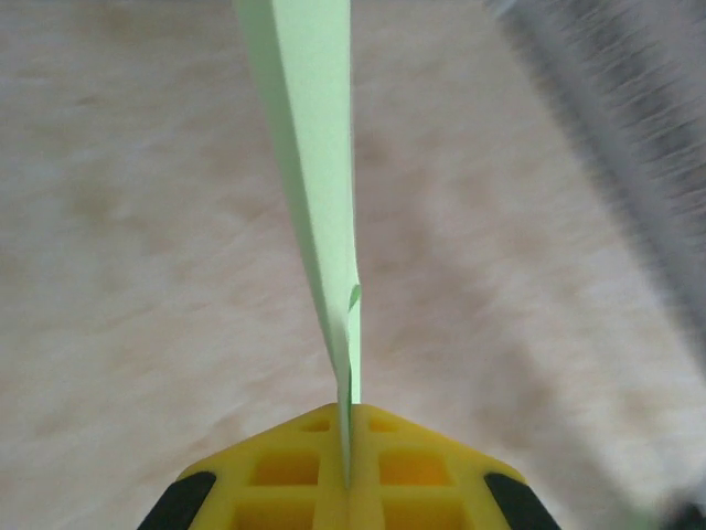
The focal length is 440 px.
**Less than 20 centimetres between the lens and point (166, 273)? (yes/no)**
no

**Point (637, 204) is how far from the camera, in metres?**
approx. 0.642 metres

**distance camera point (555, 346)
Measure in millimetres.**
approx. 488 millimetres

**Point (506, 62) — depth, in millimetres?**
approx. 636 millimetres

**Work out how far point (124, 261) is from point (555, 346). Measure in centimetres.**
approx. 44.8 centimetres

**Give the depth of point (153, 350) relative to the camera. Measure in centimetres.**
approx. 33.2 centimetres

